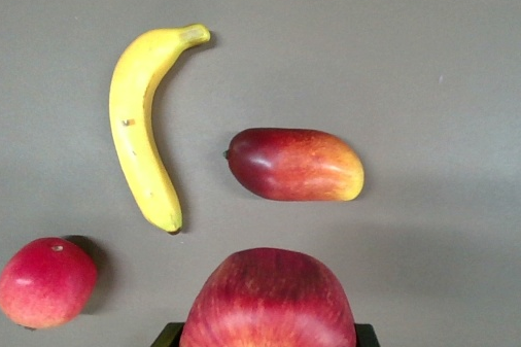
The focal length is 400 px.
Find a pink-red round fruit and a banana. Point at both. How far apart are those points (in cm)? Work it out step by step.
Pink-red round fruit: pixel (46, 283), depth: about 33.4 cm
Banana: pixel (144, 62), depth: about 34.7 cm
Difference across the image: about 20.7 cm
Depth difference = 34.7 - 33.4 = 1.3 cm
Total distance = sqrt(difference across the image^2 + depth difference^2) = sqrt(20.7^2 + 1.3^2) = 20.7 cm
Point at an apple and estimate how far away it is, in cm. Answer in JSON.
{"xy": [268, 343], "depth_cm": 12.9}
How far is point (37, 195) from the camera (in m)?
0.39
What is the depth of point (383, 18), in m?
0.37
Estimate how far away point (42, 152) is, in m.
0.39
